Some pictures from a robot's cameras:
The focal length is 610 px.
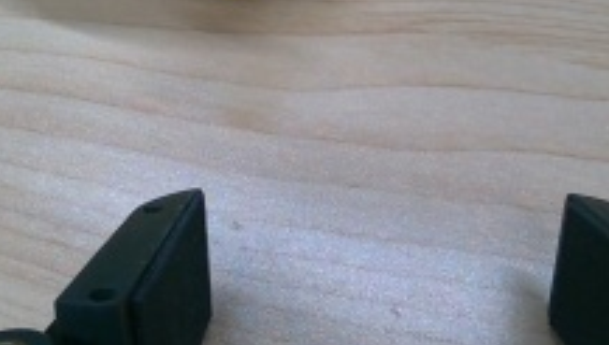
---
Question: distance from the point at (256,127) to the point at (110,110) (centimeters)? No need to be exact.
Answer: They're about 3 cm apart.

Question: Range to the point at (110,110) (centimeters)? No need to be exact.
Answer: 13 cm.

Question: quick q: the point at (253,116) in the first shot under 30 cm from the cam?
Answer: Yes.

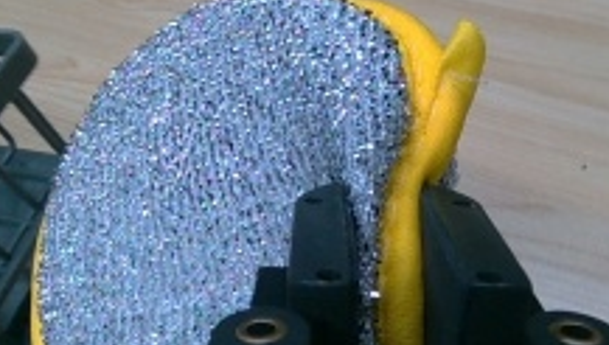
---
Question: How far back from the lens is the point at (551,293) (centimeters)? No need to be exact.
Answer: Roughly 21 cm from the viewpoint.

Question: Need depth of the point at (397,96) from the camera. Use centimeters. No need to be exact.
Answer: The point at (397,96) sits about 11 cm away.

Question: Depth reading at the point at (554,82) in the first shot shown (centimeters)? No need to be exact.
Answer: I'd estimate 13 cm.

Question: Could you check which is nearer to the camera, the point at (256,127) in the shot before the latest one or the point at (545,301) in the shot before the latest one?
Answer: Pretty sure it's the point at (545,301) in the shot before the latest one.

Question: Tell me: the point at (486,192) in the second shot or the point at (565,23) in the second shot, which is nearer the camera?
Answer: The point at (486,192) in the second shot, by the look of it.

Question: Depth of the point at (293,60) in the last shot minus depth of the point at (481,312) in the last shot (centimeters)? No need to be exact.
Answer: 5 cm.

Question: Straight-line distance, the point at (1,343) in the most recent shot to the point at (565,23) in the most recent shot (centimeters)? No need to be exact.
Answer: Roughly 26 cm in a straight line.

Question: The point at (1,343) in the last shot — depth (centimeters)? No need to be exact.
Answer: Estimated at 21 cm.

